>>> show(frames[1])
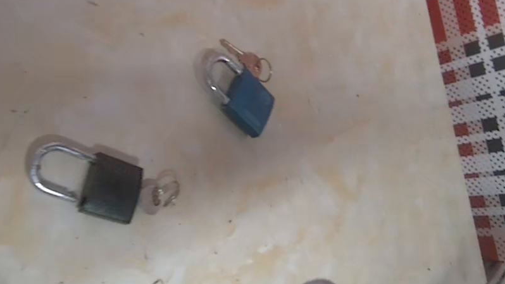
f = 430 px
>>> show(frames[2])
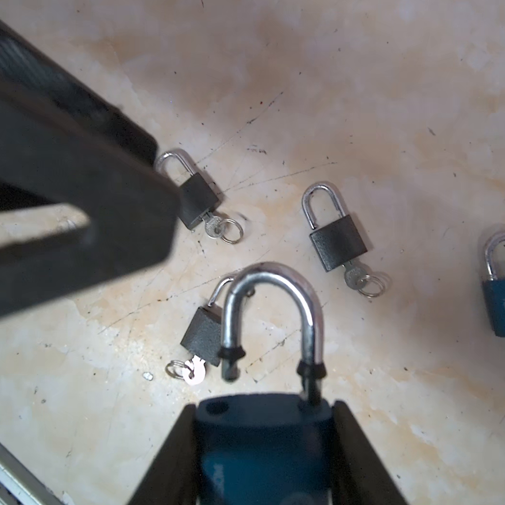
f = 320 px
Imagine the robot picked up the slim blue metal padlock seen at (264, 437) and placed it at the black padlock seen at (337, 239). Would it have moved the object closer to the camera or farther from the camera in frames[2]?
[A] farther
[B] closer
[A]
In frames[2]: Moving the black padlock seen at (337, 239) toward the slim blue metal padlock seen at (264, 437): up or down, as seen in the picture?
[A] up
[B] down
[B]
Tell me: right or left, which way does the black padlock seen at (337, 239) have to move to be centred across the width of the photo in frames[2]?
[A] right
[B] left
[B]
